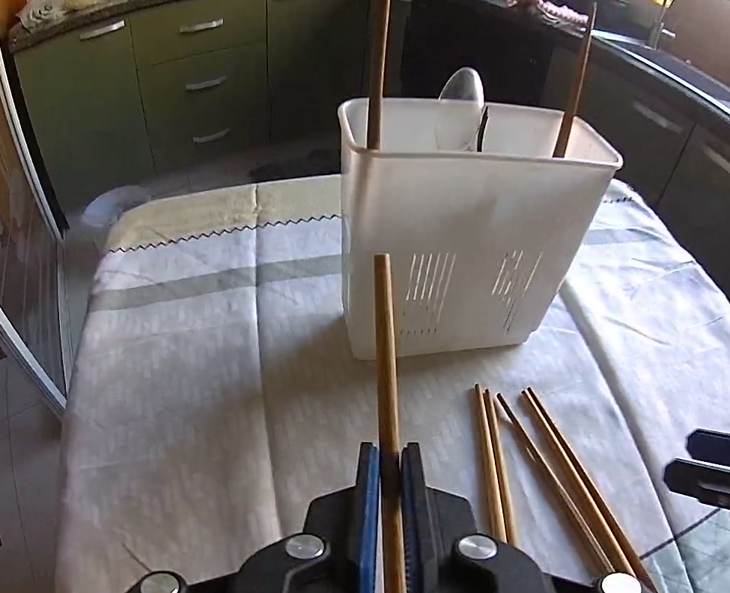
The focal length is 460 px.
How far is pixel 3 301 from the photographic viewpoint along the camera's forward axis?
2.450 ft

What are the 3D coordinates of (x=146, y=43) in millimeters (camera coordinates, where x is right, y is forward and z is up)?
(-725, 1241, 855)

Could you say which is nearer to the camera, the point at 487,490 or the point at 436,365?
the point at 487,490

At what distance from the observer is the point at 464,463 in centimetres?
26.0

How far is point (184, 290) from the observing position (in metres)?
0.35

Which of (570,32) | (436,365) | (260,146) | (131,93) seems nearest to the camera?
(436,365)

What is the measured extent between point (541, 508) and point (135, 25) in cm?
162.4

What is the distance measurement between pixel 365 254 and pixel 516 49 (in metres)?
1.09

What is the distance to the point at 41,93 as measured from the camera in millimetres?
1135

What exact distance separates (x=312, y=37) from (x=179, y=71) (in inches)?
19.77

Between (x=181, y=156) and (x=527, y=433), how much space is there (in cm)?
169.7

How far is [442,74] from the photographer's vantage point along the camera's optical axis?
4.377ft

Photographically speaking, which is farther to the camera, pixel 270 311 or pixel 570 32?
pixel 570 32

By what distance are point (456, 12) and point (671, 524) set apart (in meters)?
1.36

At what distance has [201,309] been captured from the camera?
0.34 meters

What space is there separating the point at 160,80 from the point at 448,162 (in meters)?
1.55

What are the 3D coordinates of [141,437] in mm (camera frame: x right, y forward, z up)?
(-144, 260, -86)

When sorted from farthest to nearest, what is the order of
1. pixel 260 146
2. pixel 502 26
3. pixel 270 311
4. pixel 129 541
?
pixel 260 146
pixel 502 26
pixel 270 311
pixel 129 541

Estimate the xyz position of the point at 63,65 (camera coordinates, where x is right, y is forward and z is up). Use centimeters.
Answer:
(-97.5, 111.9, 77.5)

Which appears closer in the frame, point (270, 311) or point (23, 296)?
point (270, 311)

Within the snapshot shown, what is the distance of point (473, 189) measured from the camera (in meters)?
0.21

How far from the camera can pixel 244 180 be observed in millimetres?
1727

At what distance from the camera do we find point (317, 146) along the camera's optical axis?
75.02 inches
